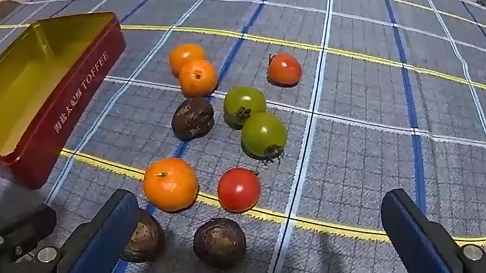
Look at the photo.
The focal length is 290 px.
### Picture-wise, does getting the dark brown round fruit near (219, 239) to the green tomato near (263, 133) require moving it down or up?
Up

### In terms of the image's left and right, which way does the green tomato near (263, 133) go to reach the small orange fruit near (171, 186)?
Left

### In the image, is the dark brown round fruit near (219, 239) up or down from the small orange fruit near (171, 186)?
Down

